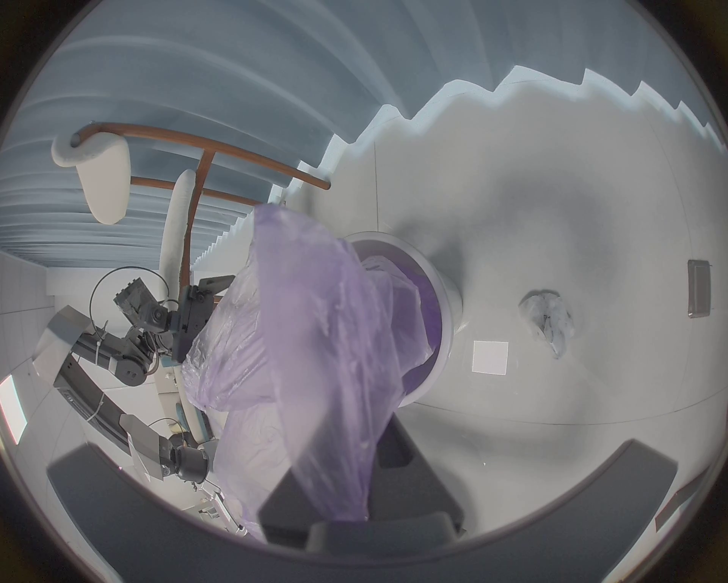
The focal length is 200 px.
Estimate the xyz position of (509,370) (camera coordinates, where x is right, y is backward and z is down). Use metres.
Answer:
(0.295, -0.322, 0.157)

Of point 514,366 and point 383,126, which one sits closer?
point 514,366

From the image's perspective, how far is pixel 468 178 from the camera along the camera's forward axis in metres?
0.366

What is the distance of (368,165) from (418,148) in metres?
0.159

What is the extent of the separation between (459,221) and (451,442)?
0.525 metres

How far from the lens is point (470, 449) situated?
353 millimetres

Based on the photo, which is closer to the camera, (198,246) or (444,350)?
(444,350)

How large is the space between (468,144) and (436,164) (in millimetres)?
92

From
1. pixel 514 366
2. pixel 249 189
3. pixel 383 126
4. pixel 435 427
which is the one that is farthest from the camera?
pixel 249 189

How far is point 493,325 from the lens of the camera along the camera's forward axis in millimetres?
347

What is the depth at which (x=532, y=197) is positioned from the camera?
11.36 inches

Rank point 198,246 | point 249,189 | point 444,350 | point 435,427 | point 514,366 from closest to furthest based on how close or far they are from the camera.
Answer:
point 444,350, point 514,366, point 435,427, point 249,189, point 198,246

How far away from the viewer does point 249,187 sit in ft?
2.376

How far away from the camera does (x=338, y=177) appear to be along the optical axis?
0.599 metres

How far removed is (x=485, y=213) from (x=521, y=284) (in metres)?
0.161

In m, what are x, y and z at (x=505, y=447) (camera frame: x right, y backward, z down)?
(0.323, -0.305, 0.352)

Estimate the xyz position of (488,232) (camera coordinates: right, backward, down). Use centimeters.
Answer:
(25.7, -35.0, -12.2)

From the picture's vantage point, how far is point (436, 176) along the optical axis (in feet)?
1.348

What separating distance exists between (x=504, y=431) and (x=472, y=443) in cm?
8.3

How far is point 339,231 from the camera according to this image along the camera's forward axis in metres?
0.596

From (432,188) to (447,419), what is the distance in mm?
550

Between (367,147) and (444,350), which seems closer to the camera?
(444,350)

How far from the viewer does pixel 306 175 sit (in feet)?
1.792
